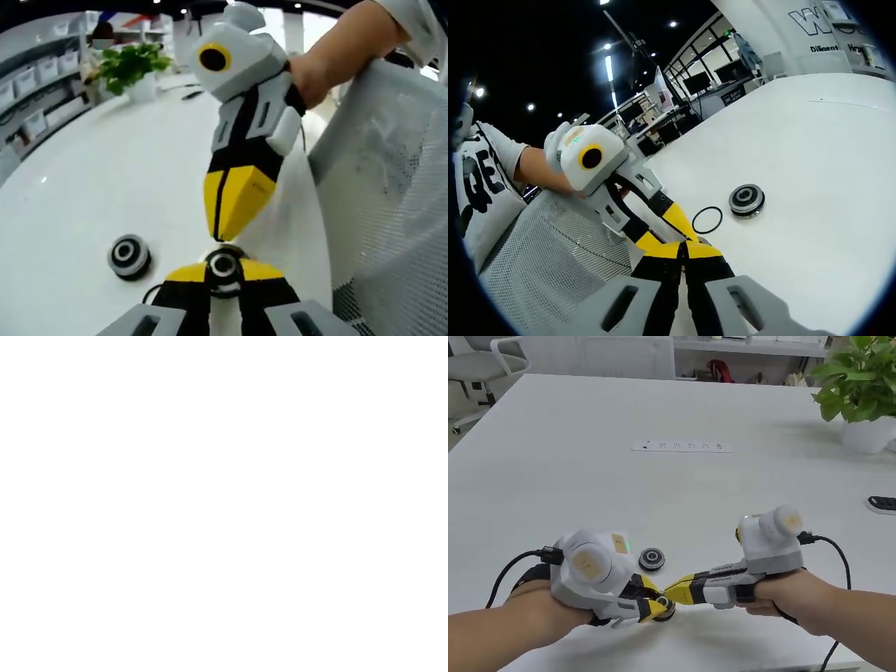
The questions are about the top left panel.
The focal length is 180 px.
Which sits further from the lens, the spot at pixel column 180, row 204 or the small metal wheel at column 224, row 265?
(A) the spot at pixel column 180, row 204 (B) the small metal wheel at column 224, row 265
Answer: (A)
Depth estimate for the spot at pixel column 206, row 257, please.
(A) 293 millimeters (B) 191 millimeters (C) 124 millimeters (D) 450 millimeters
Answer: (C)
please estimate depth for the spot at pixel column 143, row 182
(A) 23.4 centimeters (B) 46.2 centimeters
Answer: (A)
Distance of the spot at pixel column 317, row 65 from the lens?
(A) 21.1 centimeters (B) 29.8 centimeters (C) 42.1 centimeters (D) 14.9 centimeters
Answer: (D)
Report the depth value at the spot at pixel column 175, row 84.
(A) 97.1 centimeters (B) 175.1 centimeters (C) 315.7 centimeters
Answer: (A)
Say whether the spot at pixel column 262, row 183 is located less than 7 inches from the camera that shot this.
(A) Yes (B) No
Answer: (A)
